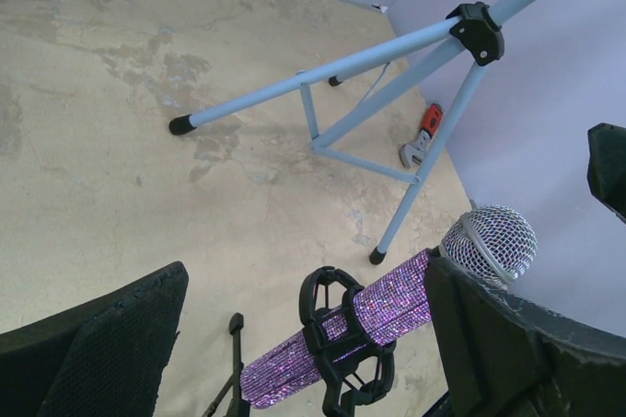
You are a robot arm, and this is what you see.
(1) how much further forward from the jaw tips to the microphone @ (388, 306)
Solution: Close to 3.8 centimetres.
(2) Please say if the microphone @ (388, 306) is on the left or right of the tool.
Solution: Right, judging by the image.
